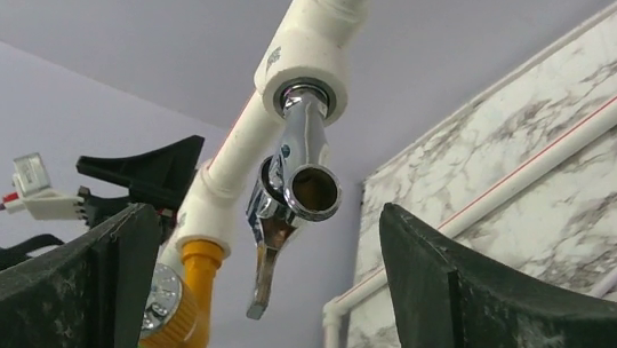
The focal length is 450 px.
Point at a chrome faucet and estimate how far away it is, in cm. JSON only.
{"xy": [297, 192], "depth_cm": 14.4}
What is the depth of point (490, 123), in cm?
65.4
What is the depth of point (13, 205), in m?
0.417
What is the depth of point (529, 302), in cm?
6.9
